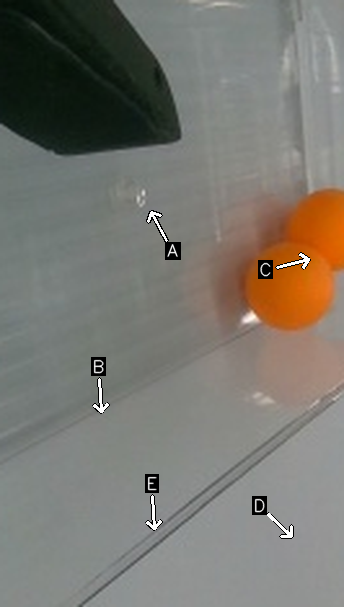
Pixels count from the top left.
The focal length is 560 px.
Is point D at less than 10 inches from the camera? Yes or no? no
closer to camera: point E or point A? point E
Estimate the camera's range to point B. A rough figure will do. 9 inches
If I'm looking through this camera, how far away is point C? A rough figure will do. 10 inches
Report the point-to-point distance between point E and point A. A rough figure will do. 5 inches
